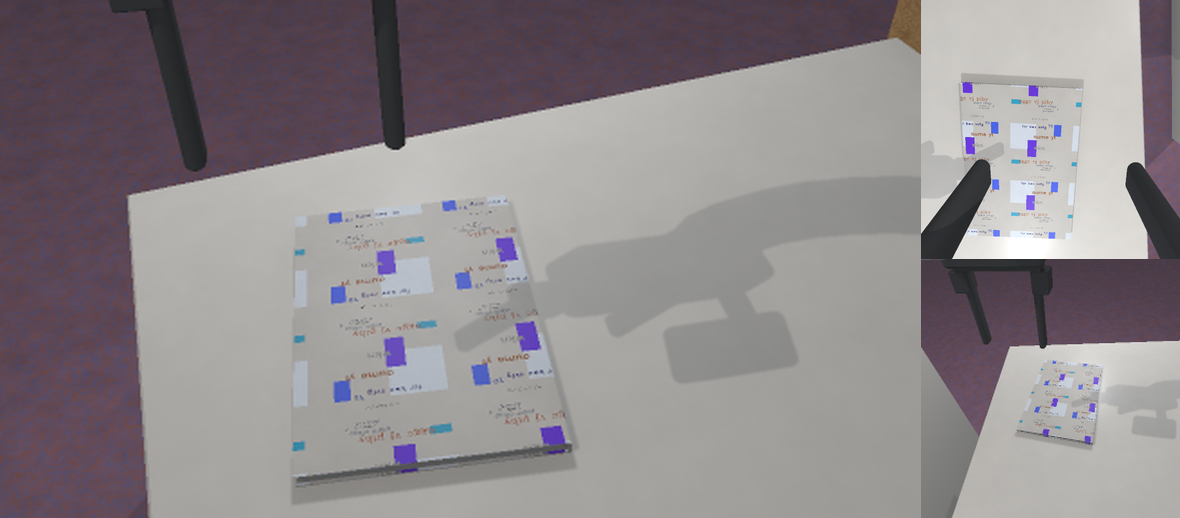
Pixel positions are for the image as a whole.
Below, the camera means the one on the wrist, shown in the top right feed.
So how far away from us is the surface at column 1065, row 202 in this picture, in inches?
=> approximately 15.3 inches
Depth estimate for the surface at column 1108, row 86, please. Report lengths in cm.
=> approximately 35.0 centimetres
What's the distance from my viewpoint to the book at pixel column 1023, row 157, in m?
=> approximately 0.371 metres
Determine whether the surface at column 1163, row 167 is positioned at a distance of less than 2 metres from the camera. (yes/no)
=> yes
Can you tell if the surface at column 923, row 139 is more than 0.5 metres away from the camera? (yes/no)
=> no
